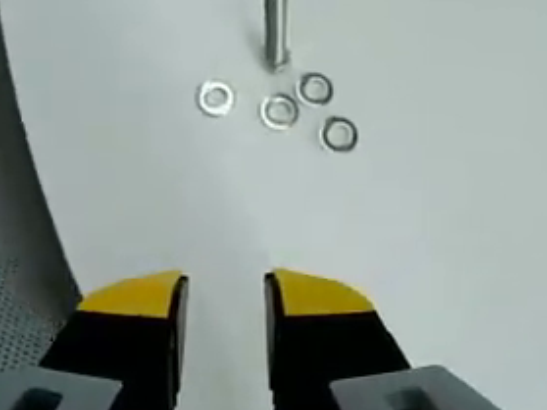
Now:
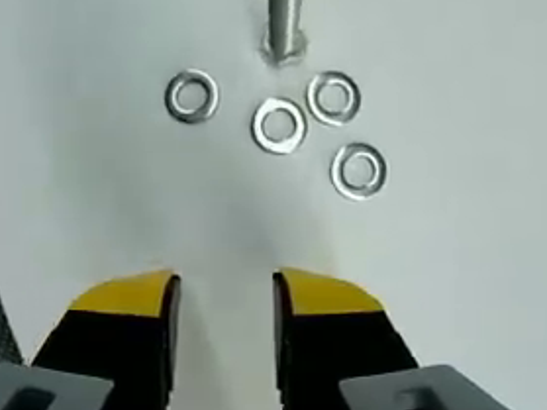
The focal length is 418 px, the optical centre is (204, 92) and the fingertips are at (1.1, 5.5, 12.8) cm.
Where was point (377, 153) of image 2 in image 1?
[350, 123]
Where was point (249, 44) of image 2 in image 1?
[252, 59]
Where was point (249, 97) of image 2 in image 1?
[255, 94]
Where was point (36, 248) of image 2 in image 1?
[96, 217]
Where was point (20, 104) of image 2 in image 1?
[78, 115]
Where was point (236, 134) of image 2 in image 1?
[247, 120]
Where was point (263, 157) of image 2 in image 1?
[268, 133]
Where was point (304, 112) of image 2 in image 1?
[295, 101]
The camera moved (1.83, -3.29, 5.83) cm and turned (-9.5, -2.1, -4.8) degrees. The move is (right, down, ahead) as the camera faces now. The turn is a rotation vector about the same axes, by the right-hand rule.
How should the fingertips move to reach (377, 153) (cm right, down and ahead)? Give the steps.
In image 1: (350, 123)
Lens distortion: large, but it has little effect on this depth
Corrected for the turn = (350, 123) rotated by (9.5, 2.1, 4.8) degrees = (367, 66)
Shift in y = 66 - 153 = -87 px
Pixels from centre = 66 - 92 = -26 px
Depth = (focal length * move down - pixels from centre * move ahead) / shift = (418 * (-3.29) - (-26) * 5.83) / (-87) = (-1375.22 - (-151.58)) / (-87) = -1223.64 / (-87) = 14.1 cm
Right of the camera ~ 6.3 cm
Down from the camera ~ 2.2 cm
From the fingertips = (right, down, depth) - fingertips = (6.3, 2.2, 14.1) - (1.1, 5.5, 12.8) = (5.2, -3.3, 1.3) cm
Would the fingertips close on that exact spot? no
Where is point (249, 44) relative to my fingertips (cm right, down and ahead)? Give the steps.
In image 1: (252, 59)
Lens distortion: small
Corrected for the turn = (252, 59) rotated by (9.5, 2.1, 4.8) degrees = (275, -8)
Shift in y = -8 - 44 = -52 px
Pixels from centre = -8 - 92 = -100 px
Depth = (focal length * move down - pixels from centre * move ahead) / shift = (418 * (-3.29) - (-100) * 5.83) / (-52) = (-1375.22 - (-583)) / (-52) = -792.22 / (-52) = 15.2 cm
Right of the camera = (x - centre x) * depth / focal length = (249 - 204) * 15.2 / 418 = 1.6 cm
Down from the camera = (y - centre y) * depth / focal length = (44 - 92) * 15.2 / 418 = -1.7 cm
From the fingertips = (right, down, depth) - fingertips = (1.6, -1.7, 15.2) - (1.1, 5.5, 12.8) = (0.5, -7.2, 2.4) cm
Would the fingertips close on that exact spot? no
